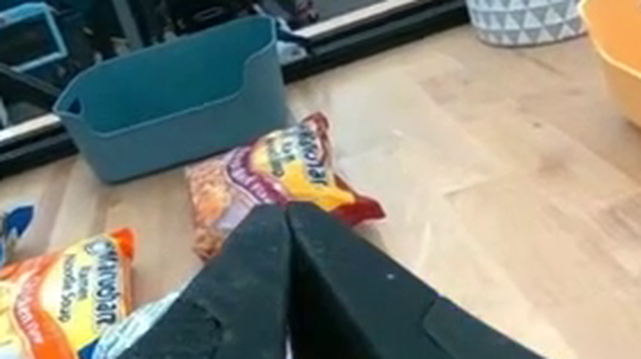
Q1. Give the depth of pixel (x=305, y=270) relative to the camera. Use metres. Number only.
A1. 0.087

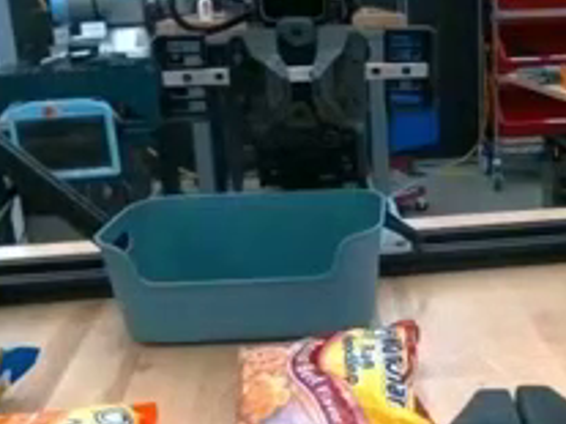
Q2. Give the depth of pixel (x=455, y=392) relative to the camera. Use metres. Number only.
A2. 0.521

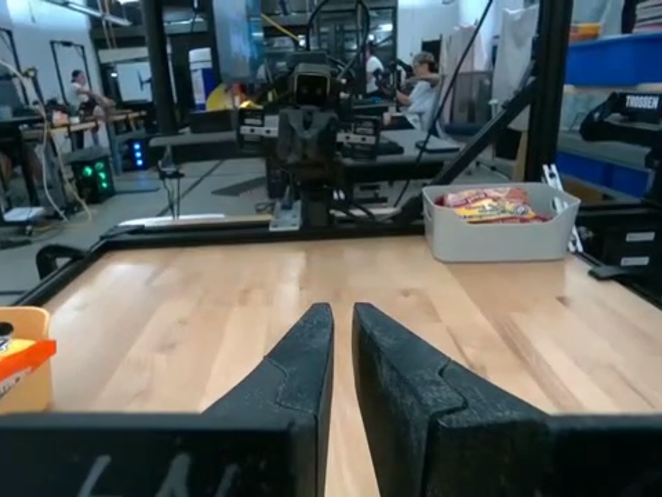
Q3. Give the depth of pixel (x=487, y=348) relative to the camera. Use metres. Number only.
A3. 0.431

